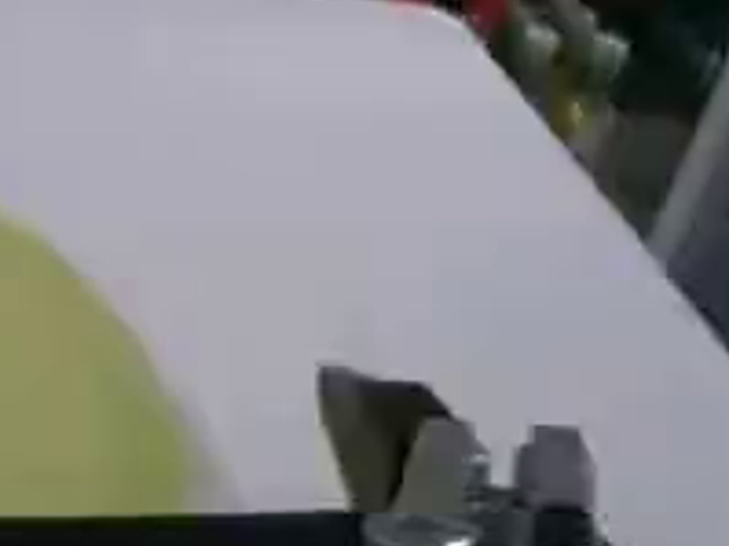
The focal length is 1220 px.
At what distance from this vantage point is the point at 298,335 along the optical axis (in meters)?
0.44

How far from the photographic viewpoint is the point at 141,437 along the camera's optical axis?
14.47 inches

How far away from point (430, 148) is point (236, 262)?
154 millimetres

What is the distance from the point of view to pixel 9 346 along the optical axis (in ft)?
1.25

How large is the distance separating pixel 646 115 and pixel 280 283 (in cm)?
105.2

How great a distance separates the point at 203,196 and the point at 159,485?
168mm

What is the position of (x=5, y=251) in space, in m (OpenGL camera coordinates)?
(-0.128, 0.007, -0.422)

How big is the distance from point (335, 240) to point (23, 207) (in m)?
0.12

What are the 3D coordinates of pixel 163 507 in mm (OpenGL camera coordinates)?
(-58, -67, -350)

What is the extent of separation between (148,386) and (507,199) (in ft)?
0.75

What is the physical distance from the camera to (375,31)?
0.68 meters

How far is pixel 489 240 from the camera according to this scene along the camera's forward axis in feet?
1.74

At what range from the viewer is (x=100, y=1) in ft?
2.05

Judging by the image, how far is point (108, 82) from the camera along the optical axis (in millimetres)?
556

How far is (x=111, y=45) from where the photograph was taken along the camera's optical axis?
1.921 feet

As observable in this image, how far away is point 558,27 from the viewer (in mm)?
1416

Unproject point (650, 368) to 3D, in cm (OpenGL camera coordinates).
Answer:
(10.1, -3.3, -48.2)
